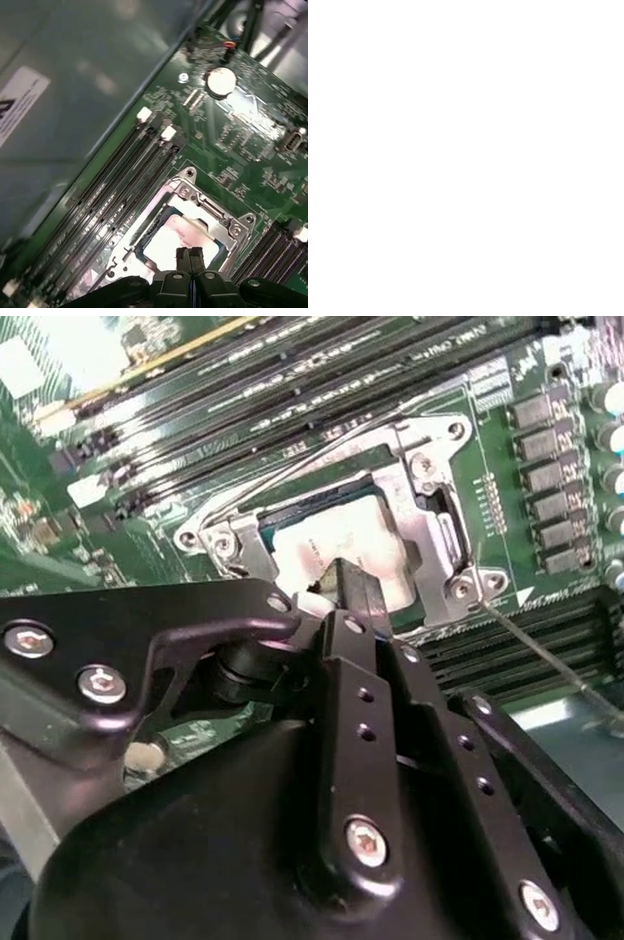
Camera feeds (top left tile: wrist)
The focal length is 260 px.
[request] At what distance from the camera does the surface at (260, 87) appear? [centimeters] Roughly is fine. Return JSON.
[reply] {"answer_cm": 18}
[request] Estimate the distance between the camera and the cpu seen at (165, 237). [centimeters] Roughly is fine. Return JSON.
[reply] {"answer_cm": 18}
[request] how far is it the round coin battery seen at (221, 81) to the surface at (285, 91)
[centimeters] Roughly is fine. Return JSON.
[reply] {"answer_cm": 5}
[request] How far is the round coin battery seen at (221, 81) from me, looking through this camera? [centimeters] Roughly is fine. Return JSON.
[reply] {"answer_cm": 18}
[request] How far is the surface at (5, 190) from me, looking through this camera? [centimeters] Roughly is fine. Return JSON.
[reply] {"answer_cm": 12}
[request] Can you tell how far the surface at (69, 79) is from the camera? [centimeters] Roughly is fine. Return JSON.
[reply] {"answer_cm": 10}
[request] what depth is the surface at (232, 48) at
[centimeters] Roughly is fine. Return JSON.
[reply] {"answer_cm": 17}
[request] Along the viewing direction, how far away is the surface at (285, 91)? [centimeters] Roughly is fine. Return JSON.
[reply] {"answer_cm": 18}
